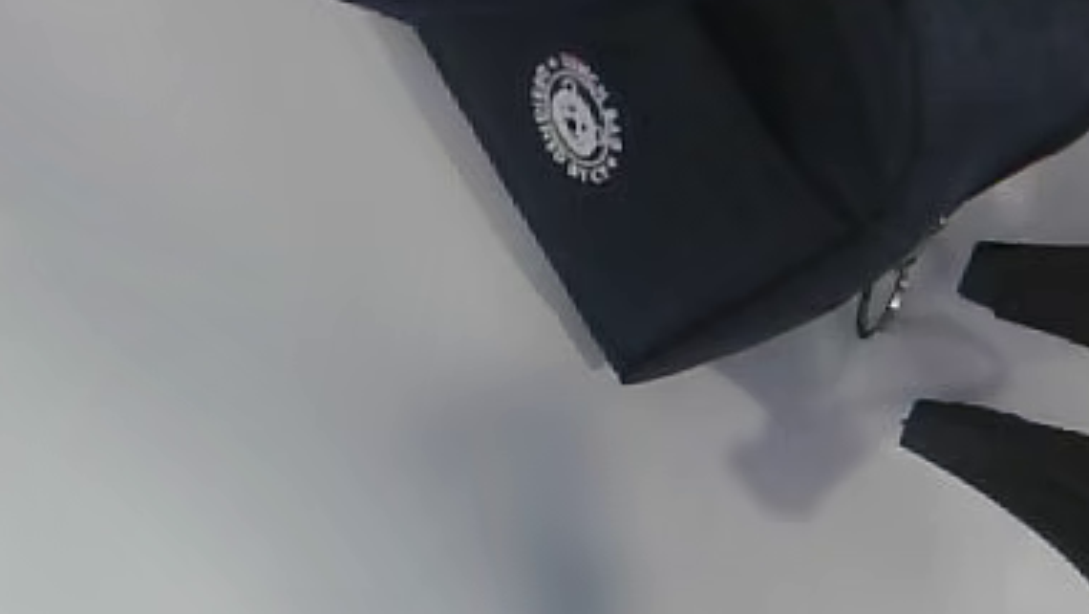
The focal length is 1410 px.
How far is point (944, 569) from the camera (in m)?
0.461
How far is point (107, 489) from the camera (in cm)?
40.8
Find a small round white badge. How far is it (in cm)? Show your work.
Location: (580, 113)
Edge pixels: (556, 55), (599, 186)
Apparent span = √((599 − 556)² + (186 − 55)²) = 138 px
Actual span ≈ 3.5 cm
Depth = focal length × actual span ÷ apparent span = 1410 × 3.5 ÷ 138 = 35.8 cm
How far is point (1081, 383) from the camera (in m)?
0.476
